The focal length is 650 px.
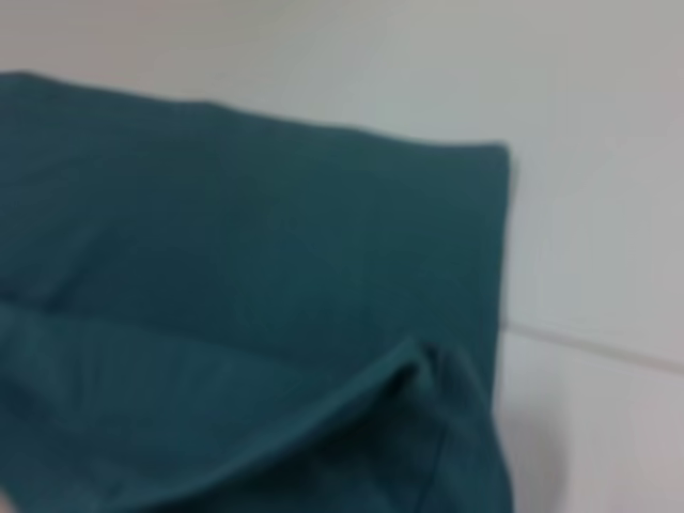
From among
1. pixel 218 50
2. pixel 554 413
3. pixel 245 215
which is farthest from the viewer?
pixel 218 50

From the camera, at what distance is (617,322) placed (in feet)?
1.09

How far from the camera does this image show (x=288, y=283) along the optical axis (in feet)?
1.12

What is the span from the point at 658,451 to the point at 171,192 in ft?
0.95

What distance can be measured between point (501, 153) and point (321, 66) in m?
0.16

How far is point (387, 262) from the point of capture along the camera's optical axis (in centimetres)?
35.5

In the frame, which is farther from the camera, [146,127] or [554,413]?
[146,127]

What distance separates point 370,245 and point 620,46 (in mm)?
315

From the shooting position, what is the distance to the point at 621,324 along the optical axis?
330mm

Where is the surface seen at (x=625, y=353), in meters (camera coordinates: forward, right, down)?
(0.318, 0.135, 0.046)

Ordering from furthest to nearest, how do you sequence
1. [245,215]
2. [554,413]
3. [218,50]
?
1. [218,50]
2. [245,215]
3. [554,413]

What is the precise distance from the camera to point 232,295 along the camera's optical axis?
335 millimetres

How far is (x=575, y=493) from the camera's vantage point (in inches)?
10.59

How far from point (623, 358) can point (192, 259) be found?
0.23 metres

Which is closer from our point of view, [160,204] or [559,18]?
[160,204]

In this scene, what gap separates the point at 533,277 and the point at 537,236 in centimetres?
3.3

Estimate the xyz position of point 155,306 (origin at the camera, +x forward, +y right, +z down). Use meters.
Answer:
(0.329, -0.098, 0.024)

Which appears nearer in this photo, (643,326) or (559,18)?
(643,326)

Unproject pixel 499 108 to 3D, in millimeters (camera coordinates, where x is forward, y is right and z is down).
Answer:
(464, 107, -107)

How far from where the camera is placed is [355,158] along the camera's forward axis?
0.42 m

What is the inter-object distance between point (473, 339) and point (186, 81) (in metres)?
0.29

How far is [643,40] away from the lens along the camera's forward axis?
54.1 cm

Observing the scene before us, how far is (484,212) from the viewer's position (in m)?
0.39
